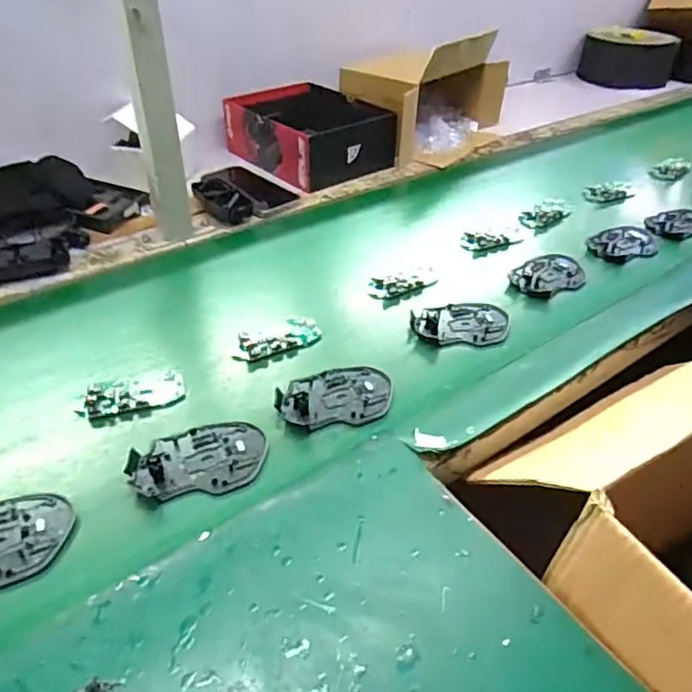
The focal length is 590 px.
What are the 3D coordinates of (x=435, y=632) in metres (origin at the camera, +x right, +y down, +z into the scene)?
(0.062, 0.198, 0.406)

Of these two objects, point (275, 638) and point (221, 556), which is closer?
point (275, 638)

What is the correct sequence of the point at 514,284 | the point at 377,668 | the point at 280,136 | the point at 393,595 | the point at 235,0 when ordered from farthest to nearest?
the point at 235,0, the point at 280,136, the point at 514,284, the point at 393,595, the point at 377,668

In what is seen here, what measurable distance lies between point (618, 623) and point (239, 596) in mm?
263

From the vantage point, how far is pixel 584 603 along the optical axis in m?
0.428

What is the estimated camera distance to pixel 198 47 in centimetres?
103.7

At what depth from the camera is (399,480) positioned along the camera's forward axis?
1.627ft

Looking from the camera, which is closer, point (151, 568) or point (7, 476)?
point (151, 568)

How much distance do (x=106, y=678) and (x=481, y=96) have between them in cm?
113.1

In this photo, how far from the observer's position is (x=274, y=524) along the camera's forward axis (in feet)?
1.511

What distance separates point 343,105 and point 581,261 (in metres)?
0.524

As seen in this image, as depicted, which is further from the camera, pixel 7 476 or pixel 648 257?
pixel 648 257

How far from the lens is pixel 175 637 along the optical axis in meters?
0.393

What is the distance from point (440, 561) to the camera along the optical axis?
44.7 centimetres

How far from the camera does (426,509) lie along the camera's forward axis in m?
0.478

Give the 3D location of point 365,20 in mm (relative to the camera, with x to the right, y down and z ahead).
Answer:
(39, -671, 1210)

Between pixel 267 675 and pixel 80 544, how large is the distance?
176 millimetres

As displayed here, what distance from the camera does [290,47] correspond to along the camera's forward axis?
1163mm

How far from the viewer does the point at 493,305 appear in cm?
71.2

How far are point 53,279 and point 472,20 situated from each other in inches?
45.29

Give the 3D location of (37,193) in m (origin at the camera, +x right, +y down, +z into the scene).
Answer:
(-0.408, -0.202, 0.776)

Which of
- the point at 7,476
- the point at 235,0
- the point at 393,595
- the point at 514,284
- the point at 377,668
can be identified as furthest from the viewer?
the point at 235,0

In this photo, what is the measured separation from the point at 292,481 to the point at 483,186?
2.224 ft
